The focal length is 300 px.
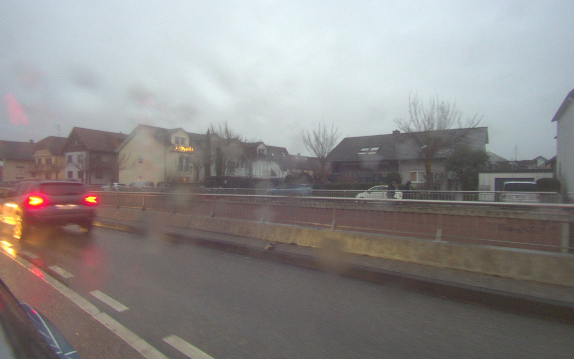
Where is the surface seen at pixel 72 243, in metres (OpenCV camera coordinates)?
(-5.31, 1.58, 7.54)

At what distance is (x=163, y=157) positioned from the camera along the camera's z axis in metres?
40.0

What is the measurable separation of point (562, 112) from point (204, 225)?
92.4 feet

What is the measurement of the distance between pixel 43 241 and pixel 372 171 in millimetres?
34535

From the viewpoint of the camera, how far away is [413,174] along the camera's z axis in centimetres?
3312

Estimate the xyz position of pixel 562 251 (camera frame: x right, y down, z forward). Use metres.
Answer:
(9.32, 2.37, 9.94)

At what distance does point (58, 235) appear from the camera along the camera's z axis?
24.5 ft

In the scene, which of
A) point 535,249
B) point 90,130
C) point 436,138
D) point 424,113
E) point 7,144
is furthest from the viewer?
point 7,144

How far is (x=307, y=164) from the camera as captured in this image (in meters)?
75.3

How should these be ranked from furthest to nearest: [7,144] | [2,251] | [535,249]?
[7,144] → [535,249] → [2,251]

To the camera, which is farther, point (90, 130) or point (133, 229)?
point (90, 130)

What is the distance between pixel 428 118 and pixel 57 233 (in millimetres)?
16501

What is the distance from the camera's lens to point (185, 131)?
42794 mm

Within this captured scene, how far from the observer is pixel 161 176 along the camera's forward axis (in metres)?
40.2

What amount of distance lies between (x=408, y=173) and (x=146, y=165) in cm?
3422

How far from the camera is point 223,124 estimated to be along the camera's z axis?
3921cm

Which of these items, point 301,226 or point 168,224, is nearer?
point 168,224

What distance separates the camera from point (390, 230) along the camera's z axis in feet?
44.6

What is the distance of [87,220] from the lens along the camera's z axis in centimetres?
792

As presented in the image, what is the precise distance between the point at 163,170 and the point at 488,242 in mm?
37426

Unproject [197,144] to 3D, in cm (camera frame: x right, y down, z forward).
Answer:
(-1311, -510, 4610)

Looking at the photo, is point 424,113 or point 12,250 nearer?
point 12,250

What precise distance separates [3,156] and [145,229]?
292 ft
